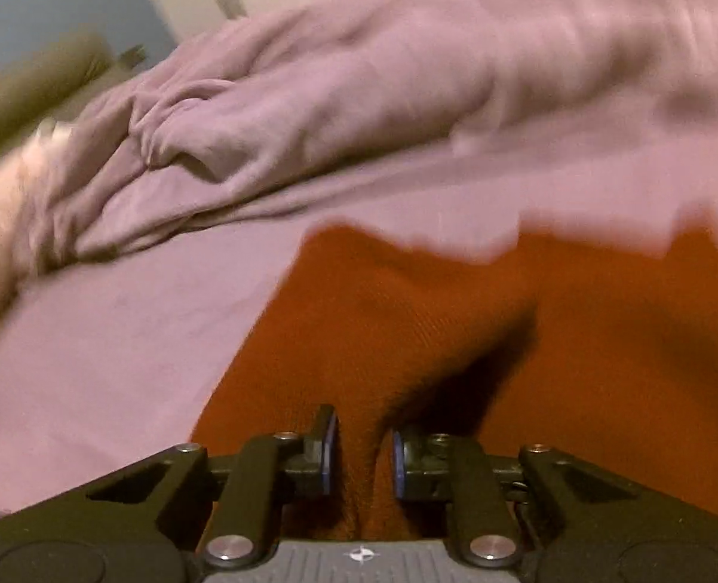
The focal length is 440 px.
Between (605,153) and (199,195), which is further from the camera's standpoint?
(199,195)

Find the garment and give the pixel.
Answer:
[564, 338]

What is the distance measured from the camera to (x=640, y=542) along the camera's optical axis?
4.8cm

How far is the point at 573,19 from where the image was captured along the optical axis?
30.4 cm

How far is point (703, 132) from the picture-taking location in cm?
26.0

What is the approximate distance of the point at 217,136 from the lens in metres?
0.459

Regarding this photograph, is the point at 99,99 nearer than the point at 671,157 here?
No

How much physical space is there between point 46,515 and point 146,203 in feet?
1.888

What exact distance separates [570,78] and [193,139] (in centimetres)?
41.3

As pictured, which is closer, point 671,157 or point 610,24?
point 671,157

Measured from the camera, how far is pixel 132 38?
5.854ft

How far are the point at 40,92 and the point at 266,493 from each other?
1727 mm

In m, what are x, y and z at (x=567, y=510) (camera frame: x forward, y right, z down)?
(0.060, 0.034, 0.035)

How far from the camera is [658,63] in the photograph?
29.0 centimetres

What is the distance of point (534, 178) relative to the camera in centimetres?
31.0

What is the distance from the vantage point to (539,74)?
32.1 cm

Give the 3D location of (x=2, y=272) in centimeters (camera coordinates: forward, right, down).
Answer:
(64.6, -67.7, -4.5)

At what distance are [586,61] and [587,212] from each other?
0.518 ft
